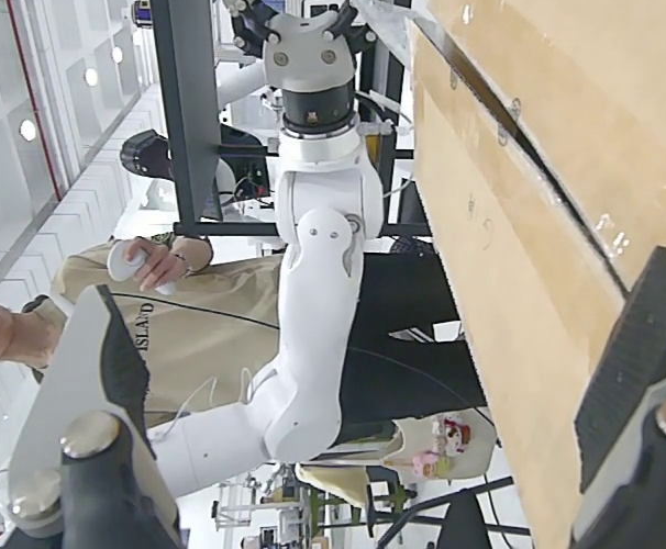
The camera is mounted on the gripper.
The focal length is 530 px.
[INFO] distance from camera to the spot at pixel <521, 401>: 8 inches.
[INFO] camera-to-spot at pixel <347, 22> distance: 16 inches.
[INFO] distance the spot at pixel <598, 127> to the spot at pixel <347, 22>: 13 inches.
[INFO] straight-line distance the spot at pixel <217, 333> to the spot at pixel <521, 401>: 35 inches.
